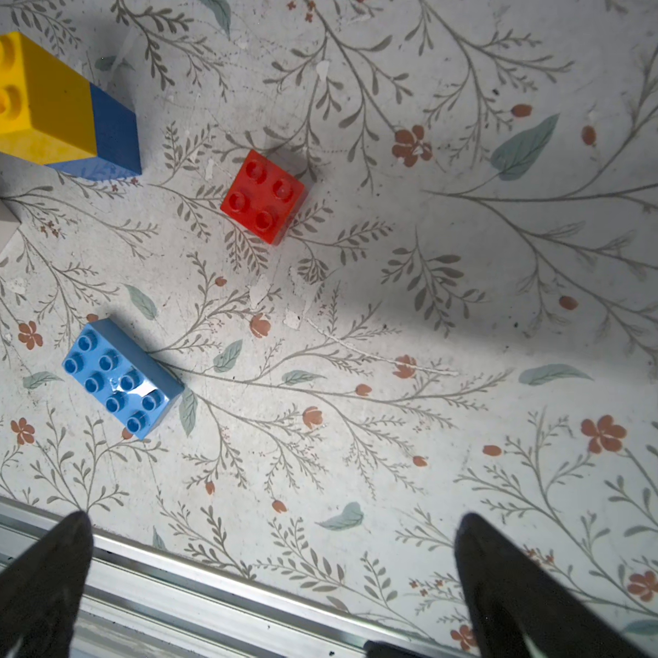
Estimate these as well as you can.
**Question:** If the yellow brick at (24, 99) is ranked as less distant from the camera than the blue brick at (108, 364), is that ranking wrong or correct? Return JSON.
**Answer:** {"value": "correct"}

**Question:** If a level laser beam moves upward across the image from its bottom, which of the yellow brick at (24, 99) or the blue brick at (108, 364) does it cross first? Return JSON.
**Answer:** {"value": "the blue brick"}

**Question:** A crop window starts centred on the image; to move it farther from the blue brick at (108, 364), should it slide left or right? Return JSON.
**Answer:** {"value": "right"}

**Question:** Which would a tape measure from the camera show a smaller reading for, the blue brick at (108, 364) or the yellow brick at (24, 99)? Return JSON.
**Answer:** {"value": "the yellow brick"}

